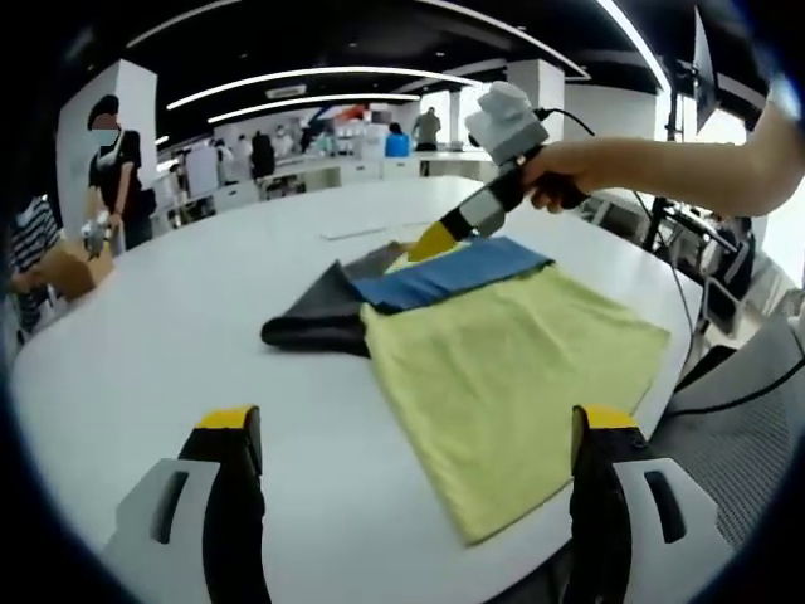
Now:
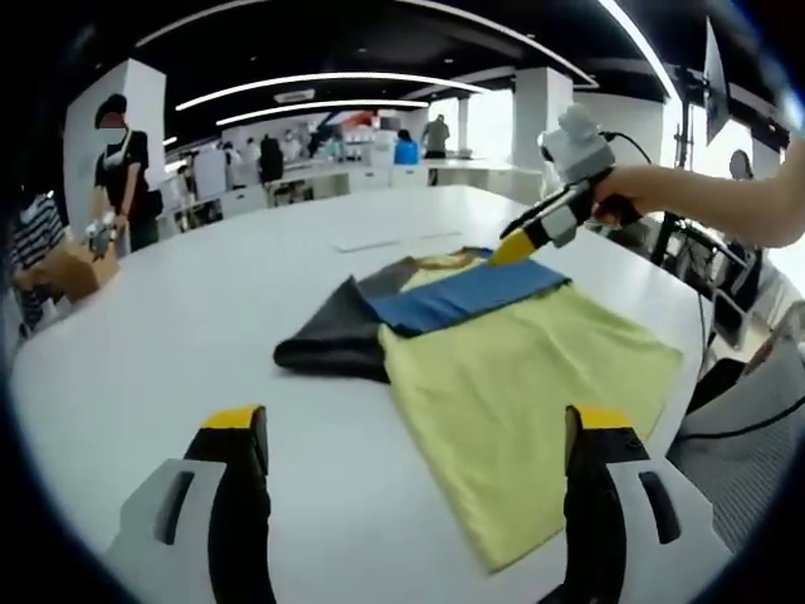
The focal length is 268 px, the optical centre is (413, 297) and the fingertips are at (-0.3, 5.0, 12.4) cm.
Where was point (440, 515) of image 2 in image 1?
[418, 484]
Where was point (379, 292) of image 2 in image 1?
[364, 275]
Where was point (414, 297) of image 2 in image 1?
[398, 278]
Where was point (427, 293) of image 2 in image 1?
[410, 275]
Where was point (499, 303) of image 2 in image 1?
[480, 283]
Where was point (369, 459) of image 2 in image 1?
[349, 429]
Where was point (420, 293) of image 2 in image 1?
[404, 275]
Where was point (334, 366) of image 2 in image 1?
[318, 342]
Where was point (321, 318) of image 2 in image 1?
[307, 299]
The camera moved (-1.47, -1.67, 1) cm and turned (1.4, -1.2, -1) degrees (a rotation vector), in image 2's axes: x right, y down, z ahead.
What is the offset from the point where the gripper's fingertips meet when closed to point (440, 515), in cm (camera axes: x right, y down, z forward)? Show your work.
Match in image 1: (418, 484)
Lens distortion: too large to triangulate
Depth by eye ~ 14.1 cm
Right of the camera ~ 1.9 cm
Down from the camera ~ 15.3 cm
From the fingertips = (right, down, depth) - fingertips = (1.9, 15.3, 14.1) - (-0.3, 5.0, 12.4) = (2.2, 10.3, 1.7) cm
Between the fingers? no
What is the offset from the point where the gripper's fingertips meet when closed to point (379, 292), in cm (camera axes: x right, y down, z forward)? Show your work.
Match in image 1: (364, 275)
Lens distortion: too large to triangulate
Depth by eye ~ 36.1 cm
Right of the camera = (x - centre x) * depth / focal length = (379 - 413) * 36.1 / 268 = -4.6 cm
Down from the camera = (y - centre y) * depth / focal length = (292 - 297) * 36.1 / 268 = -0.7 cm
From the fingertips = (right, down, depth) - fingertips = (-4.6, -0.7, 36.1) - (-0.3, 5.0, 12.4) = (-4.3, -5.7, 23.7) cm
Between the fingers? no
